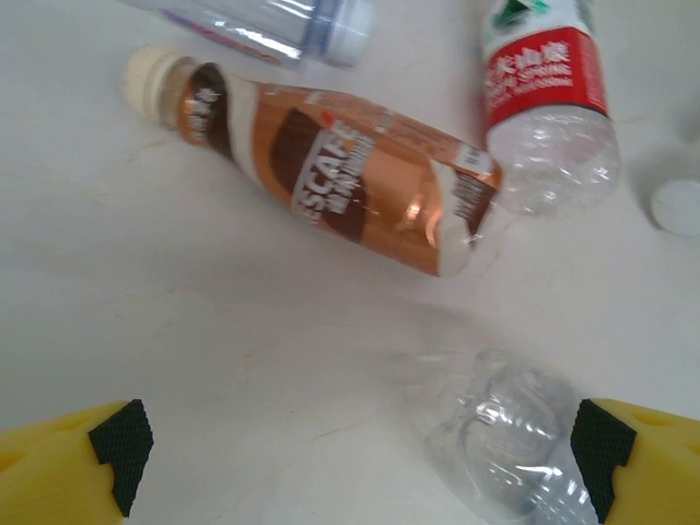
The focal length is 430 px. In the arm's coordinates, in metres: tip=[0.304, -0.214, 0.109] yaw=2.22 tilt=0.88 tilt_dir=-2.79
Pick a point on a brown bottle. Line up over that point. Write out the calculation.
Brown bottle: at (365, 172)
Spot straight below the gripper: (282, 428)
Gap right in the picture ≈ 0.018 m
Gap up in the picture ≈ 0.091 m
Picture right, in the arm's axes = (cos(yaw), sin(yaw)) = (cos(2.22), sin(2.22)) = (-0.605, 0.797)
Picture up, in the arm's axes = (-sin(yaw), cos(yaw)) = (-0.797, -0.605)
Move = gap right * picture right + gap up * picture up = 0.018 * (-0.605, 0.797) + 0.091 * (-0.797, -0.605) = (-0.083, -0.041) m
New position = tip + move = (0.304, -0.214) + (-0.083, -0.041) = (0.221, -0.255) m
Length of the move = sqrt((-0.083)^2 + (-0.041)^2) = 0.093 m
Lined up before the move (within 0.02 m)? 0.093 >= 0.02, so no
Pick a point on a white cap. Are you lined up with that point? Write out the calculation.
White cap: at (353, 22)
Spot straight below the gripper: (282, 428)
Gap right in the picture ≈ 0.016 m
Gap up in the picture ≈ 0.184 m
Picture right, in the arm's axes = (cos(yaw), sin(yaw)) = (cos(2.22), sin(2.22)) = (-0.605, 0.797)
Picture up, in the arm's axes = (-sin(yaw), cos(yaw)) = (-0.797, -0.605)
Move = gap right * picture right + gap up * picture up = 0.016 * (-0.605, 0.797) + 0.184 * (-0.797, -0.605) = (-0.156, -0.099) m
New position = tip + move = (0.304, -0.214) + (-0.156, -0.099) = (0.148, -0.313) m
Length of the move = sqrt((-0.156)^2 + (-0.099)^2) = 0.185 m
Lined up (within 0.02 m)? 0.185 >= 0.02, so no
